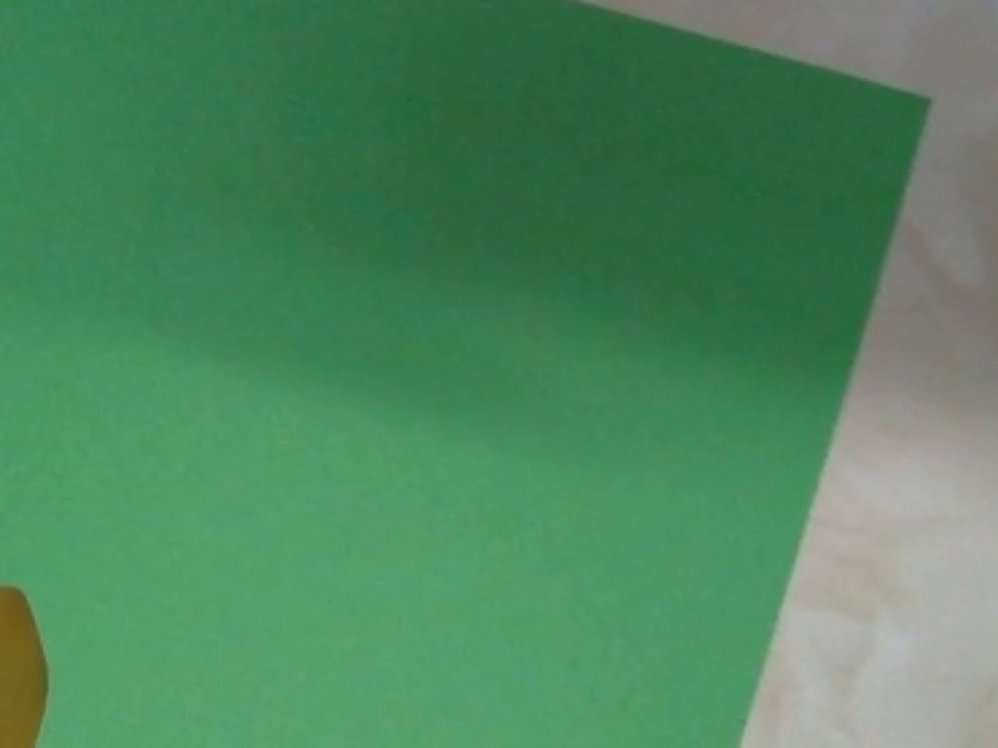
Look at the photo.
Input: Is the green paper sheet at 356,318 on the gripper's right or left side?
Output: Left, judging by the image.
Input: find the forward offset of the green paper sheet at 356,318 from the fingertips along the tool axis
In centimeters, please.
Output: That'd be 5.7 centimeters.
